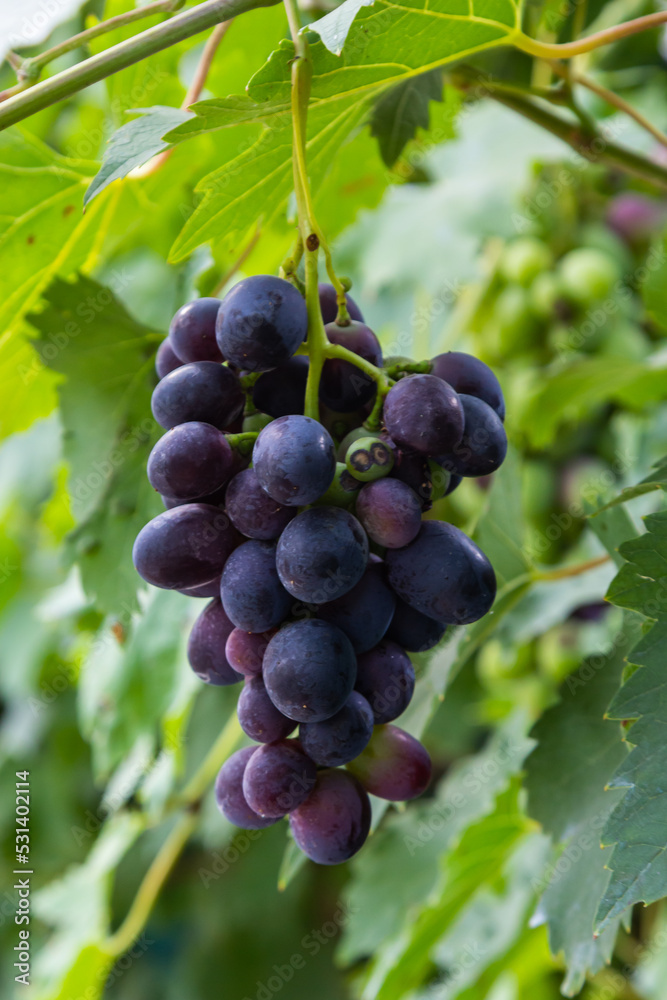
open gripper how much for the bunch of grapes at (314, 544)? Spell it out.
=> seventy-eight millimetres
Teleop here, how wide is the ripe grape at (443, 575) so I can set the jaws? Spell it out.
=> twenty millimetres
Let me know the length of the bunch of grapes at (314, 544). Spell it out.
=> one hundred thirty-five millimetres
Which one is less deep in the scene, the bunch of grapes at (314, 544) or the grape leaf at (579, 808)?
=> the bunch of grapes
